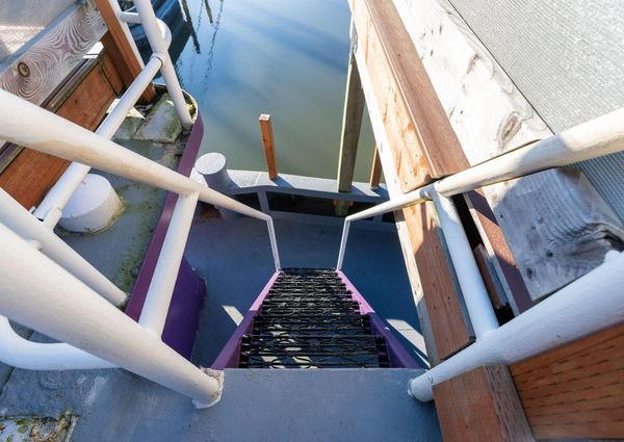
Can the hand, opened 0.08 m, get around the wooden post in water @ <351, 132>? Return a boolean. False
